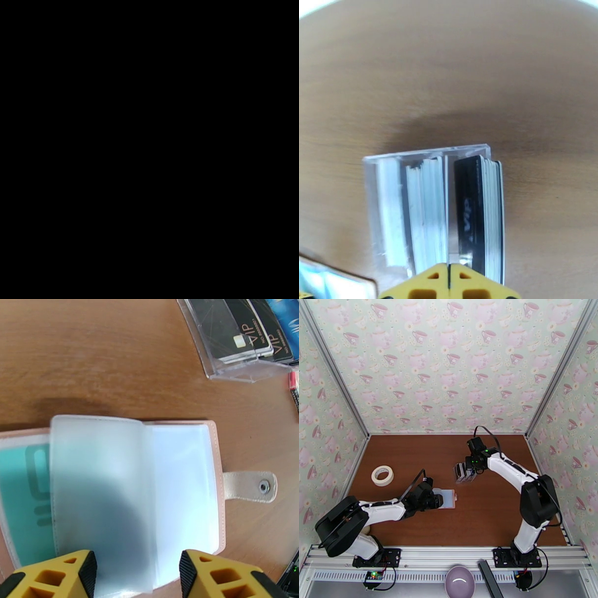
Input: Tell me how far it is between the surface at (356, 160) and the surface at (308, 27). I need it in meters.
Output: 0.291 m
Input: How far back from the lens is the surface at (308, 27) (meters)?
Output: 0.253 m
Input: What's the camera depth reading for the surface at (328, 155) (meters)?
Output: 0.219 m
